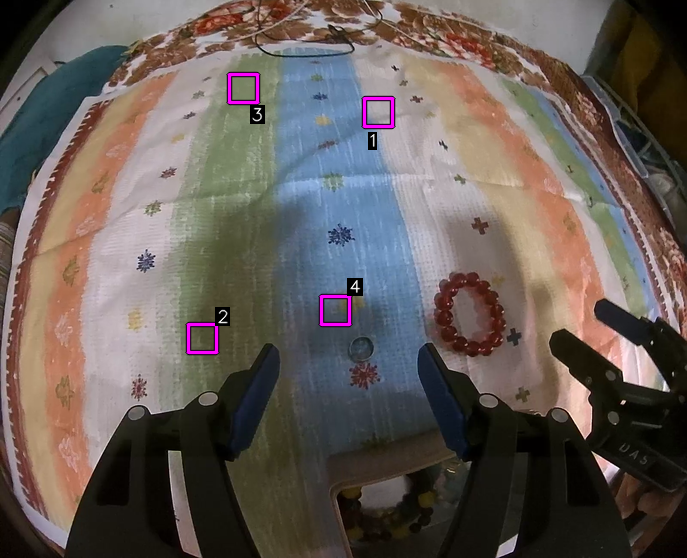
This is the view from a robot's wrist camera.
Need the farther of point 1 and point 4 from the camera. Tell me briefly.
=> That would be point 1.
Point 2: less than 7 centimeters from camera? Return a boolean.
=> false
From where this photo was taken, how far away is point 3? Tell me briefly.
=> 29.5 centimeters, roughly.
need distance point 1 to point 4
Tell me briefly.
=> Best guess: 26.6 centimeters.
